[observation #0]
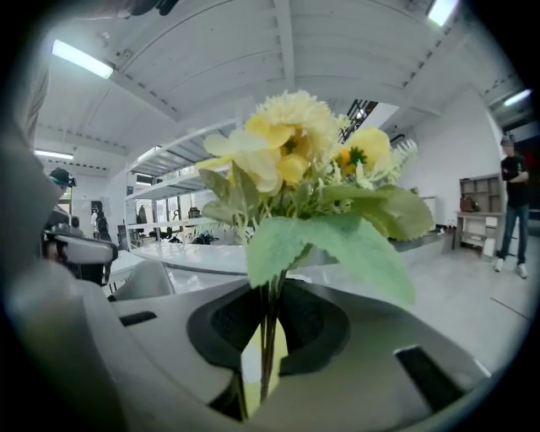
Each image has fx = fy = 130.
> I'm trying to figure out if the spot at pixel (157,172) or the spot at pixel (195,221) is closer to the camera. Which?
The spot at pixel (195,221).
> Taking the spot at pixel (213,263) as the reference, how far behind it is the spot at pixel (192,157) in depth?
445 mm.
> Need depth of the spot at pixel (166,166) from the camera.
1555 mm.
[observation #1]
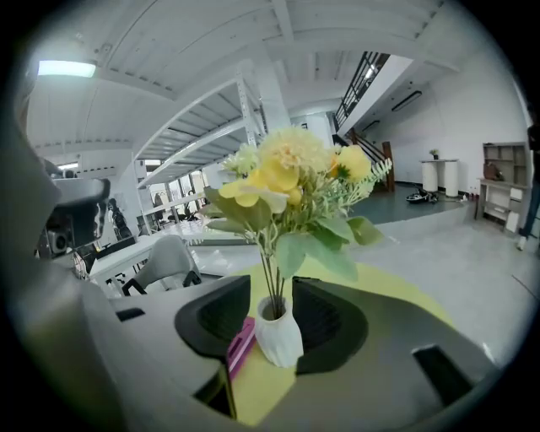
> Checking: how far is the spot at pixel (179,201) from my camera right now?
1199 mm.
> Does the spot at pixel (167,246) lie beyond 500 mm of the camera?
Yes.
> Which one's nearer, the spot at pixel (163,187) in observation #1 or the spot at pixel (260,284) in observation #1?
The spot at pixel (260,284) in observation #1.
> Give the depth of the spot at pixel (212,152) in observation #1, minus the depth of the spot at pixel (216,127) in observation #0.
257 mm.
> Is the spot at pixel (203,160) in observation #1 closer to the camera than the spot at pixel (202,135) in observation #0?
No.
